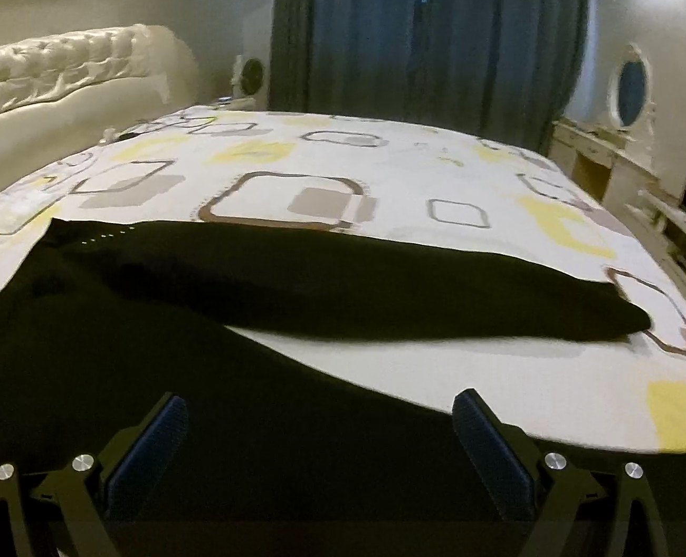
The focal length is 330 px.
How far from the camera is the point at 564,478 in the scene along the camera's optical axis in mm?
54

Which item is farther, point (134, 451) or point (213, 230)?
point (213, 230)

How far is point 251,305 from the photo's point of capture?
0.282 metres

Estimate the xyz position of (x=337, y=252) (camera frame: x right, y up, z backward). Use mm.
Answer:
(-5, 28, -353)

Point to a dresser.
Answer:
(600, 156)

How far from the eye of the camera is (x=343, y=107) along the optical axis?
2.776 meters

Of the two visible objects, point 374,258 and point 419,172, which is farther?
point 419,172

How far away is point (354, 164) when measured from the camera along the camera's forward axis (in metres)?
0.729

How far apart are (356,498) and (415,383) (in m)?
0.110

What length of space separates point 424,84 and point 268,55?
1475 millimetres

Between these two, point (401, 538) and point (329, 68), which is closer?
point (401, 538)

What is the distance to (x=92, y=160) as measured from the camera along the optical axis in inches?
30.80

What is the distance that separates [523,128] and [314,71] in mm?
2064

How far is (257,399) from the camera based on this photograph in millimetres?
209

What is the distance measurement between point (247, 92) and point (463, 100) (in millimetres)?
1923

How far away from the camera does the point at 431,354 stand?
272 mm

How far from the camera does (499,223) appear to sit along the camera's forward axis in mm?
534

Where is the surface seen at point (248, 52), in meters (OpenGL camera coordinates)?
(-0.863, 2.233, -2.508)
